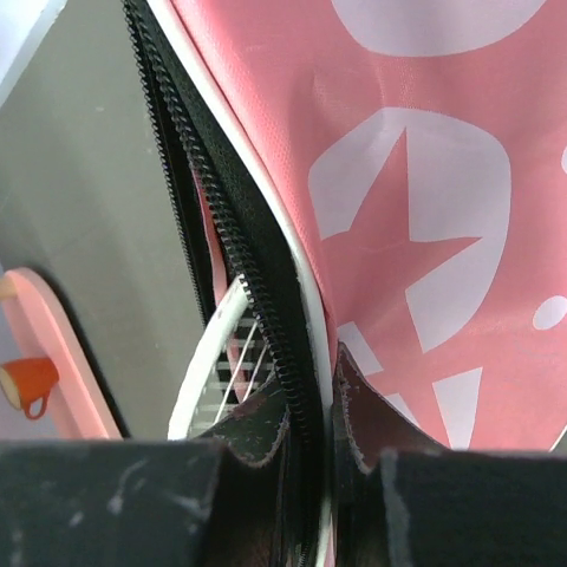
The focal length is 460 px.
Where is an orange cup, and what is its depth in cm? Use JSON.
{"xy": [27, 378], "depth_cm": 59.5}
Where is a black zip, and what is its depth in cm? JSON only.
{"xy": [255, 248], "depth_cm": 10.0}
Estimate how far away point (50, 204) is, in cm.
55.3
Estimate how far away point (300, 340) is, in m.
0.10
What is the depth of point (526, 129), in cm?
19.1
